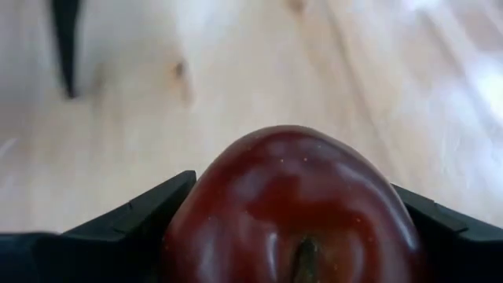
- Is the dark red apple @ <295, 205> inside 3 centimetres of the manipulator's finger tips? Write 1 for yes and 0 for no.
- 0
